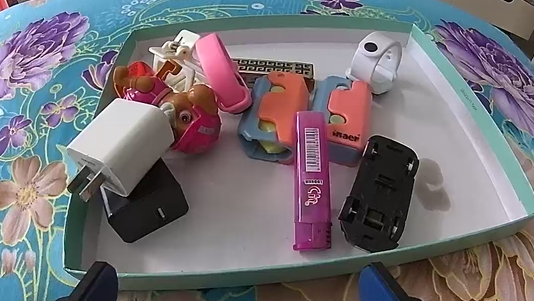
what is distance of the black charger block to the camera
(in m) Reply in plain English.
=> About 0.160 m from the camera.
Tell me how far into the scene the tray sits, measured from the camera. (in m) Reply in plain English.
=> I'd say 0.135 m.
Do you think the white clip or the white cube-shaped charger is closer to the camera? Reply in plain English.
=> It's the white cube-shaped charger.
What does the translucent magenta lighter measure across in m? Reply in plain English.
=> My estimate is 0.019 m.
